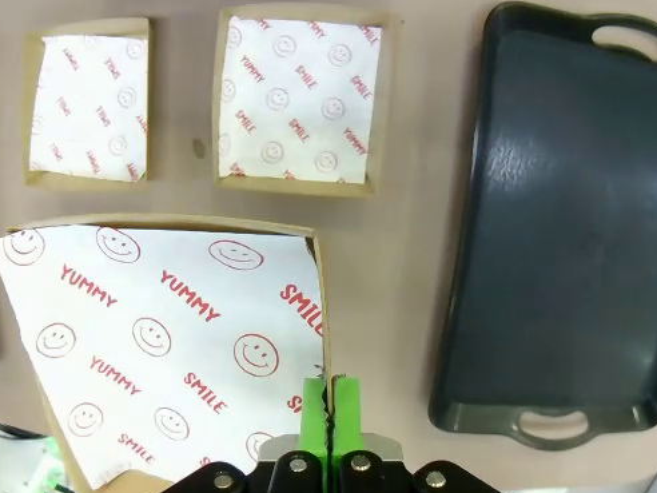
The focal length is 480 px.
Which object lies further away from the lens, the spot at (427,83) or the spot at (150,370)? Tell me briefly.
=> Probably the spot at (427,83).
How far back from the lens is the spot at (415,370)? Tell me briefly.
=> 45.0 cm from the camera.
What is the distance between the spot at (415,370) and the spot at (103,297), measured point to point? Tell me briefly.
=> About 35.0 cm.
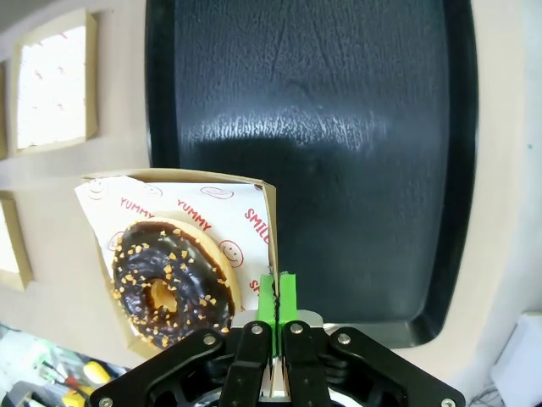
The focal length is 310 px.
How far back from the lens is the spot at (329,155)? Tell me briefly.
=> 26.0 cm from the camera.
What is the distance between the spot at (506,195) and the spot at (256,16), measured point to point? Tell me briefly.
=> About 30.0 cm.
